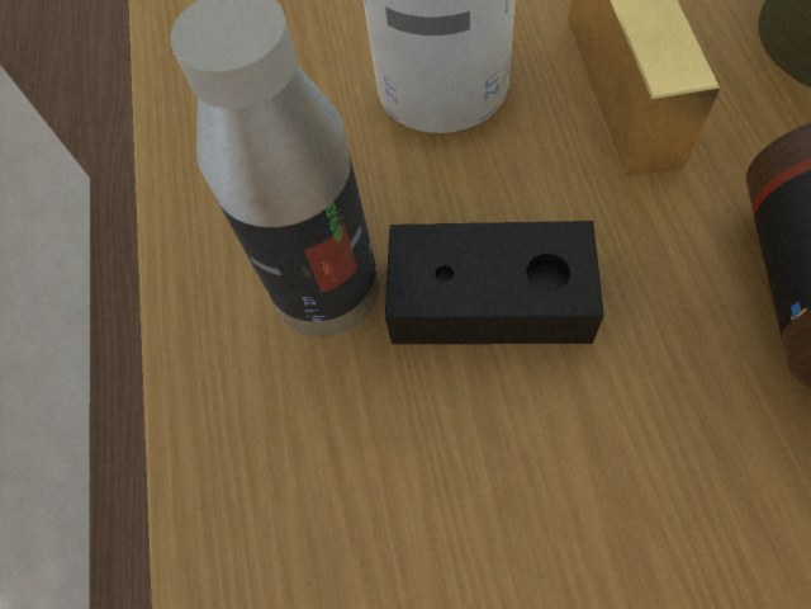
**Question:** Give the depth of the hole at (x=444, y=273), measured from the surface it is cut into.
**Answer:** 5 millimetres

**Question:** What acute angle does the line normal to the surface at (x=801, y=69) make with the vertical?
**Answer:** 90°

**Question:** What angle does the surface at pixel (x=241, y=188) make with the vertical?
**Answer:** 20°

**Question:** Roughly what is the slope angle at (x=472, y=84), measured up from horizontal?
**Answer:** 90°

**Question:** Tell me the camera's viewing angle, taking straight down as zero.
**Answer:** 28°

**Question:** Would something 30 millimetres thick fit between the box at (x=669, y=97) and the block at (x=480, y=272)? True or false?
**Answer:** true

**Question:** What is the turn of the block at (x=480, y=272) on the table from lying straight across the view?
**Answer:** 2°

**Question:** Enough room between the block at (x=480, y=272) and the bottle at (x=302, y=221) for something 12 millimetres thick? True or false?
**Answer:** false

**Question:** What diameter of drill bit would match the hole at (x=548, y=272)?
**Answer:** 17 millimetres

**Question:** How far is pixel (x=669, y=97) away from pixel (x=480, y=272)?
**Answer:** 102 millimetres

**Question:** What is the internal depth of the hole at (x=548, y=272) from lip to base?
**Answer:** 9 millimetres

